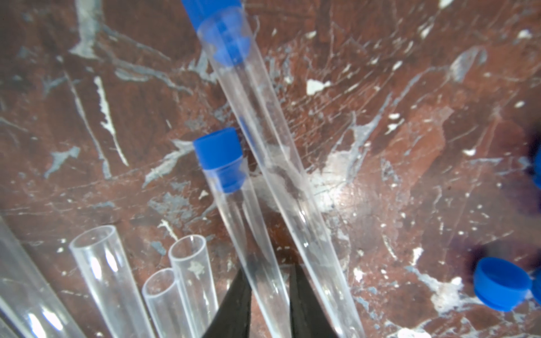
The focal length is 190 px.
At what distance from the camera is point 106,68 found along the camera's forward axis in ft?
0.221

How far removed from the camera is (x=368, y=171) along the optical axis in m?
0.079

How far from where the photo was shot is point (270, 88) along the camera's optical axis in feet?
0.224

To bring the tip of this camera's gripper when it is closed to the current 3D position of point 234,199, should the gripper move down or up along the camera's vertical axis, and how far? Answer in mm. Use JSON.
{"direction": "up", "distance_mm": 38}

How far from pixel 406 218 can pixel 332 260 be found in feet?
0.125

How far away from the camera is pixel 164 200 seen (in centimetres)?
8.4

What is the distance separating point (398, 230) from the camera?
3.45 inches

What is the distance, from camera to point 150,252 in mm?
93

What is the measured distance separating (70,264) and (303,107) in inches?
5.29

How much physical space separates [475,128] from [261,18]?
88mm

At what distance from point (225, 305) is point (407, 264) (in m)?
0.088

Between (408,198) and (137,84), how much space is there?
11.7 centimetres

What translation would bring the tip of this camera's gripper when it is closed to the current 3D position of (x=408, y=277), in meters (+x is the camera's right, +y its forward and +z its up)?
(0.070, 0.001, -0.001)

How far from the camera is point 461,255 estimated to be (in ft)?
0.301

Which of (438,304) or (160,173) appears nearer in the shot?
(160,173)

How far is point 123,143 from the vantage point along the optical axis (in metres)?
0.076

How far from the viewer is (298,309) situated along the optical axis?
67 mm

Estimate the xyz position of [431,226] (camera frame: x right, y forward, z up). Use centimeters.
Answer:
(7.4, 8.7, -2.5)

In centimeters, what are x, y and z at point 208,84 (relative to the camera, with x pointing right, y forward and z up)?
(-2.2, 6.9, 2.8)

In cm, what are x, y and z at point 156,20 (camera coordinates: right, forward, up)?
(-3.7, 6.3, 4.6)

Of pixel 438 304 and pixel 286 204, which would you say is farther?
pixel 438 304

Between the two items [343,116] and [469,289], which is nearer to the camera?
[343,116]

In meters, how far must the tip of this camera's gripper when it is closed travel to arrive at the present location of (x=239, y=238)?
0.026

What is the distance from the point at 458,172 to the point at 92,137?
0.490 ft

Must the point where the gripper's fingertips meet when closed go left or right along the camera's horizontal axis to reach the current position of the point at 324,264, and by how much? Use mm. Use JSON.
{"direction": "right", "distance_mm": 26}
